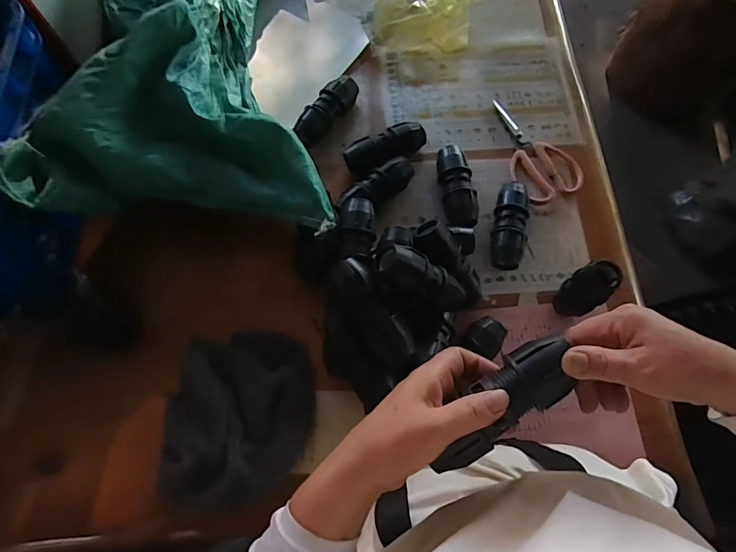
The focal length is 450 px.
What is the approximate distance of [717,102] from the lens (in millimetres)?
1494

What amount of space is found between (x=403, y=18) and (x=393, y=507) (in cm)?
65.8

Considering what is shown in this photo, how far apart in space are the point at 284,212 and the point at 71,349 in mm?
295

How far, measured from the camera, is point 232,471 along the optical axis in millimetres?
471

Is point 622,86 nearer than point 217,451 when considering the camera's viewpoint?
No

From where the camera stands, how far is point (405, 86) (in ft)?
2.27

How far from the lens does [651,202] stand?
60.29 inches

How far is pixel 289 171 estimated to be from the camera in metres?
0.54

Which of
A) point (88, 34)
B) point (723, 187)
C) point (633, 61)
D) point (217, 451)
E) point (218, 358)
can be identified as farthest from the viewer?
point (633, 61)

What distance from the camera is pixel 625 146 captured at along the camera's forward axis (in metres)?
1.59

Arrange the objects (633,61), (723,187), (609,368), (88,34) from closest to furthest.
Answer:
(609,368)
(88,34)
(723,187)
(633,61)

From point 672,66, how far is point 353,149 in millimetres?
1433

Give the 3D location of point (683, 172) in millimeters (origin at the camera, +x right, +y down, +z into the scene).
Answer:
(1112, -362, 1469)

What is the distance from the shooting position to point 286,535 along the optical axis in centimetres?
28.0

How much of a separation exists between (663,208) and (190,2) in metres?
1.57

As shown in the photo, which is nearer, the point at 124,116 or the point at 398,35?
the point at 124,116

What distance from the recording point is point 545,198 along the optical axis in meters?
0.60

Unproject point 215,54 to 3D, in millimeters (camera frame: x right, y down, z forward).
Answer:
(-207, -306, 641)

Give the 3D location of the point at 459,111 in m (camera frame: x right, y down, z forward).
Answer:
(0.142, -0.251, 0.672)

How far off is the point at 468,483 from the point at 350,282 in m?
0.22

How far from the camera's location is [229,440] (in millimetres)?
478

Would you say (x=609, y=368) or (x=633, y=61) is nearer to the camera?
(x=609, y=368)

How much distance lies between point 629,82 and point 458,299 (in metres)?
1.55
